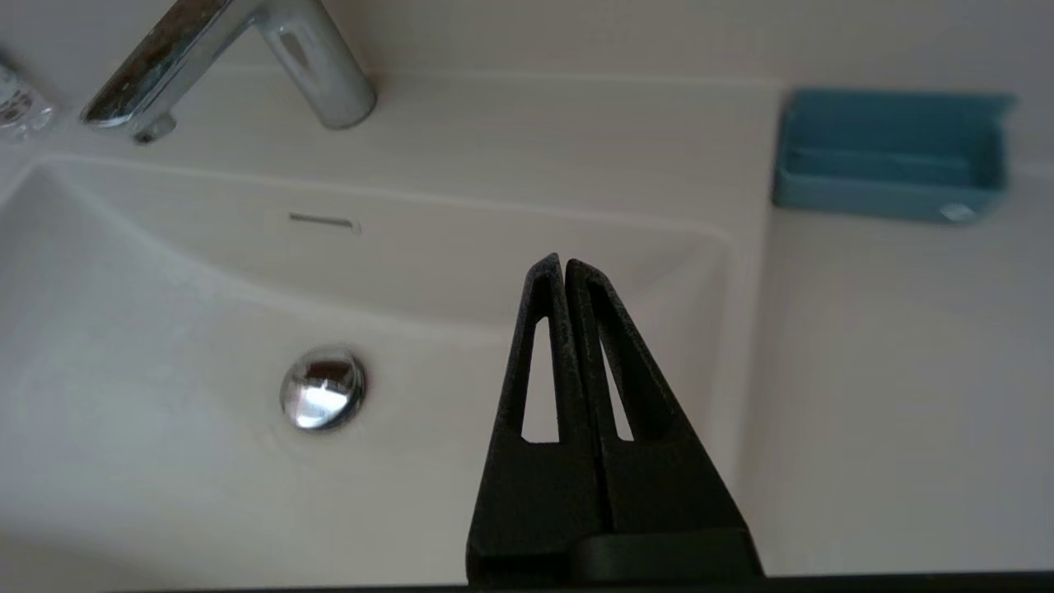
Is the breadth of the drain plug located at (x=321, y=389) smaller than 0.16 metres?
yes
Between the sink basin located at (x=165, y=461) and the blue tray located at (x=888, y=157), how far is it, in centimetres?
It's about 57.2 centimetres.
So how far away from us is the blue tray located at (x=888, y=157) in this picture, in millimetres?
326 millimetres or so.
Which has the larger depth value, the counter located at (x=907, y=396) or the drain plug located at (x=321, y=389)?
I think the drain plug.
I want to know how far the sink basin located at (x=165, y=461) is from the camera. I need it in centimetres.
It's 42.6 centimetres away.
